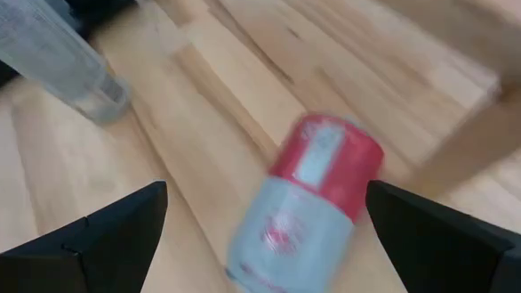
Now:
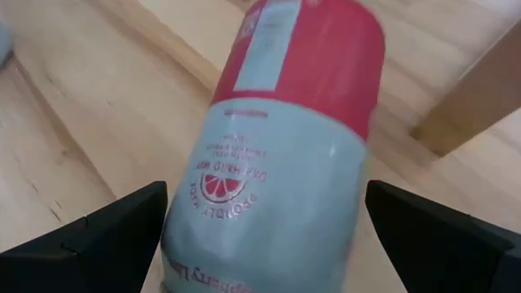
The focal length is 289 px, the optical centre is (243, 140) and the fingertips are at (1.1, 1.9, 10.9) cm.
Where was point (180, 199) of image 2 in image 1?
[248, 231]
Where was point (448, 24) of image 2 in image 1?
[434, 117]
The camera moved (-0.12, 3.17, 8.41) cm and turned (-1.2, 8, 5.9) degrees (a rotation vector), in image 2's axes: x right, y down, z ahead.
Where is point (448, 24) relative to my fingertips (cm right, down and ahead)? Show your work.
Same point in image 1: (434, 117)
Lens distortion: small
Without the rotation = (434, 117) rotated by (1.2, -8, -5.9) degrees = (378, 97)
Parallax in y = 97 − 24 = 73 px
Pixels from centre = 97 − 140 = -43 px
Depth = (focal length × move down − pixels from centre × move ahead) / parallax = (289 × 3.17 − (-43) × 8.41) / 73 = (916.13 − (-361.63)) / 73 = 1277.76 / 73 = 17.5 cm
Right of the camera ≈ 12.6 cm
Down from the camera ≈ -7.1 cm
Offset = (right, down, depth) − fingertips = (12.6, -7.1, 17.5) − (1.1, 1.9, 10.9) = (11.5, -9.0, 6.6) cm
Would closing now pinch that exact spot? no
